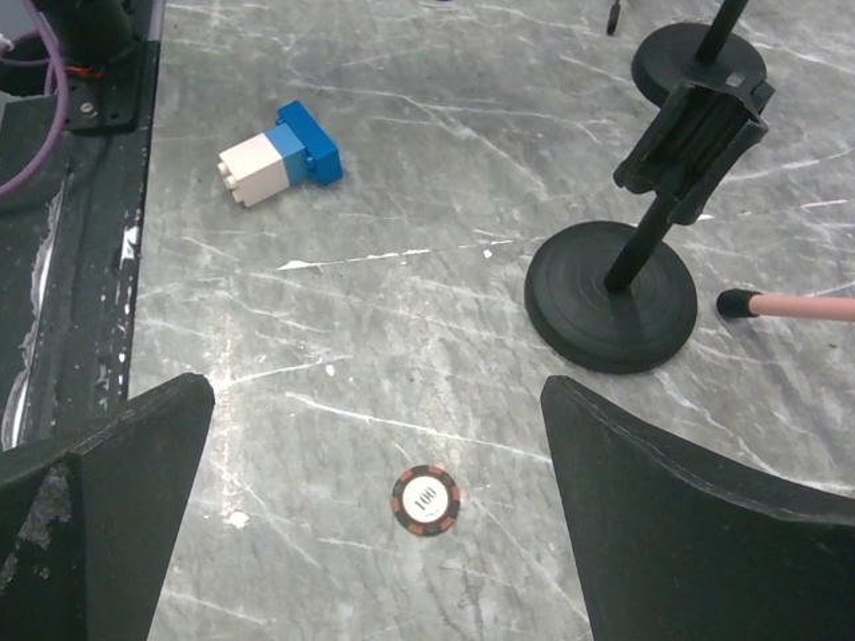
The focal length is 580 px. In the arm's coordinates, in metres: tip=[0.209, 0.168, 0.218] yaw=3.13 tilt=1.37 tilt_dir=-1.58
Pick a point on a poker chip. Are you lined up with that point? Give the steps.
Poker chip: pixel (426, 500)
Spot straight below the gripper: (390, 525)
Gap right in the picture ~ 0.022 m
Gap up in the picture ~ 0.014 m
Picture right, in the arm's axes = (cos(yaw), sin(yaw)) = (cos(3.13), sin(3.13)) = (-1.000, 0.012)
Picture up, in the arm's axes = (-sin(yaw), cos(yaw)) = (-0.012, -1.000)
Move = gap right * picture right + gap up * picture up = 0.022 * (-1.000, 0.012) + 0.014 * (-0.012, -1.000) = (-0.022, -0.014) m
New position = tip + move = (0.209, 0.168) + (-0.022, -0.014) = (0.187, 0.154) m
Length of the move = sqrt((-0.022)**2 + (-0.014)**2) = 0.026 m
Lined up (within 0.02 m)? 0.026 >= 0.02, so no
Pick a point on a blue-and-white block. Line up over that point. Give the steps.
Blue-and-white block: pixel (278, 154)
Spot straight below the gripper: (390, 525)
Gap right in the picture ~ -0.084 m
Gap up in the picture ~ 0.259 m
Picture right, in the arm's axes = (cos(yaw), sin(yaw)) = (cos(3.13), sin(3.13)) = (-1.000, 0.012)
Picture up, in the arm's axes = (-sin(yaw), cos(yaw)) = (-0.012, -1.000)
Move = gap right * picture right + gap up * picture up = -0.084 * (-1.000, 0.012) + 0.259 * (-0.012, -1.000) = (0.081, -0.260) m
New position = tip + move = (0.209, 0.168) + (0.081, -0.260) = (0.290, -0.092) m
Length of the move = sqrt(0.081**2 + (-0.260)**2) = 0.272 m
Lined up before moving (within 0.02 m)? 0.272 >= 0.02, so no
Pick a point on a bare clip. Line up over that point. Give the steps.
Bare clip: pixel (692, 134)
Spot straight below the gripper: (390, 525)
Gap right in the picture ~ 0.129 m
Gap up in the picture ~ 0.125 m
Picture right, in the arm's axes = (cos(yaw), sin(yaw)) = (cos(3.13), sin(3.13)) = (-1.000, 0.012)
Picture up, in the arm's axes = (-sin(yaw), cos(yaw)) = (-0.012, -1.000)
Move = gap right * picture right + gap up * picture up = 0.129 * (-1.000, 0.012) + 0.125 * (-0.012, -1.000) = (-0.131, -0.123) m
New position = tip + move = (0.209, 0.168) + (-0.131, -0.123) = (0.078, 0.045) m
Length of the move = sqrt((-0.131)**2 + (-0.123)**2) = 0.180 m
Lined up before moving (within 0.02 m)? 0.180 >= 0.02, so no
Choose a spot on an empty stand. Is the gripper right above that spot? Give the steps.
Empty stand: pixel (619, 294)
Spot straight below the gripper: (390, 525)
Gap right in the picture ~ 0.152 m
Gap up in the picture ~ 0.143 m
Picture right, in the arm's axes = (cos(yaw), sin(yaw)) = (cos(3.13), sin(3.13)) = (-1.000, 0.012)
Picture up, in the arm's axes = (-sin(yaw), cos(yaw)) = (-0.012, -1.000)
Move = gap right * picture right + gap up * picture up = 0.152 * (-1.000, 0.012) + 0.143 * (-0.012, -1.000) = (-0.154, -0.141) m
New position = tip + move = (0.209, 0.168) + (-0.154, -0.141) = (0.055, 0.027) m
Length of the move = sqrt((-0.154)**2 + (-0.141)**2) = 0.209 m
Lined up (within 0.02 m)? 0.209 >= 0.02, so no
